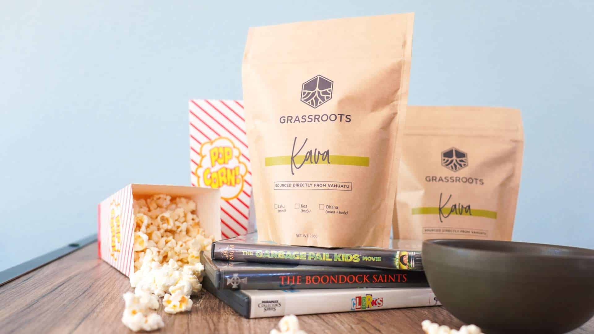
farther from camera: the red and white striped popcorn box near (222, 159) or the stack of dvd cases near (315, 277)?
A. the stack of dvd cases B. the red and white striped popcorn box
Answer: B.
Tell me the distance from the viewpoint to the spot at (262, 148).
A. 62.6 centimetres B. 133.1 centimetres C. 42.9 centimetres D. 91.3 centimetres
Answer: A.
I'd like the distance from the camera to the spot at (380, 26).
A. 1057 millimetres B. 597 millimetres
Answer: B.
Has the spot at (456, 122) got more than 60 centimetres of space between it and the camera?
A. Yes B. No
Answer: A.
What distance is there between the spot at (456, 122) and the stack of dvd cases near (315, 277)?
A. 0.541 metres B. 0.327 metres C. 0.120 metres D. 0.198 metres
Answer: B.
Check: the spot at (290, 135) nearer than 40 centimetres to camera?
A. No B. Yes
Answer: A.
